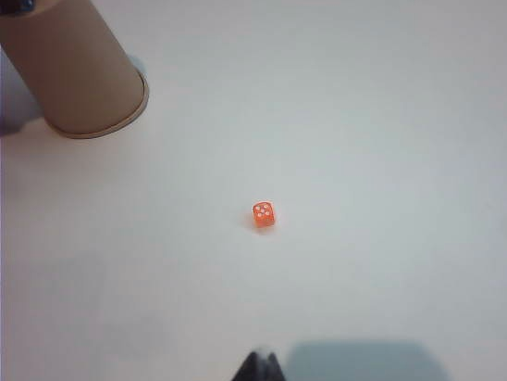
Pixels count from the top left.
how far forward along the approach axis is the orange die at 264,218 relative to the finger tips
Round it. ~6 inches
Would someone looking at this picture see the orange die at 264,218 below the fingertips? no
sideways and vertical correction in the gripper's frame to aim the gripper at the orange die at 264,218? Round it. left 1 inch, then down 3 inches
